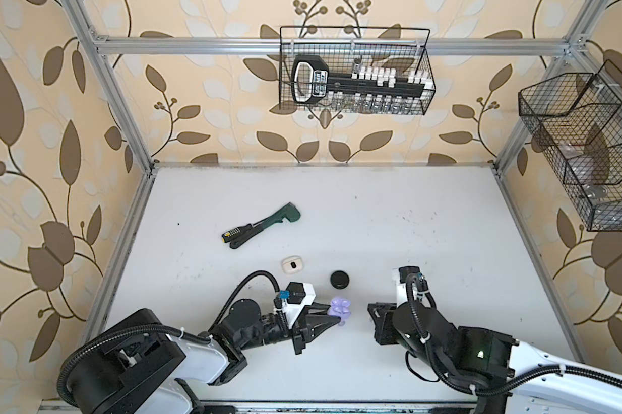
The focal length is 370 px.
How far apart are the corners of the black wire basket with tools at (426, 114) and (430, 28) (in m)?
0.199
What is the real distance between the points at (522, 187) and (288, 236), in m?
0.752
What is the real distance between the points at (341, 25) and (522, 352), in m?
0.779
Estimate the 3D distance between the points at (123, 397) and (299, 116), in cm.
87.4
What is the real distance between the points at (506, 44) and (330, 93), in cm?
46.5
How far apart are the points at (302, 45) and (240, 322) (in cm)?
66.8
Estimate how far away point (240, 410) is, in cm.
78.6
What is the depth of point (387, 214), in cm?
109.7
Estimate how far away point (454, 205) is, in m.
1.124
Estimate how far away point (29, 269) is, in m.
0.743
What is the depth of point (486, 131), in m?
1.155
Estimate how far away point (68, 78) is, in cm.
88.9
